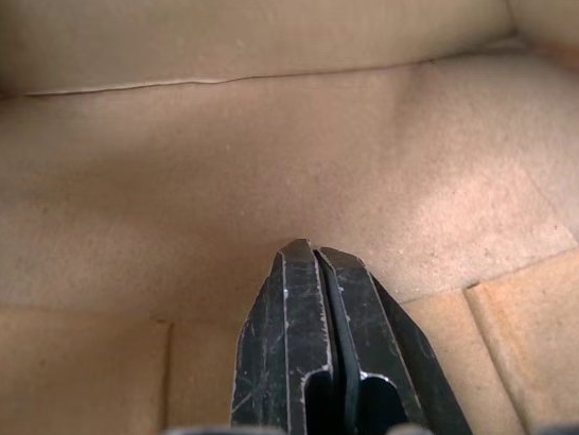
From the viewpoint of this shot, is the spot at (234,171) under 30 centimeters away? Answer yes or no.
yes
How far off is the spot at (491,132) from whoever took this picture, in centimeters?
12.5 centimeters
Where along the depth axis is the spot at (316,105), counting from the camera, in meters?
0.125 meters
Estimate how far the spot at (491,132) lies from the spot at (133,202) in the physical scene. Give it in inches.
4.1 inches
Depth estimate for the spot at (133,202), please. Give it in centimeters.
10.4 centimeters
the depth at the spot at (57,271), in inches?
3.7 inches
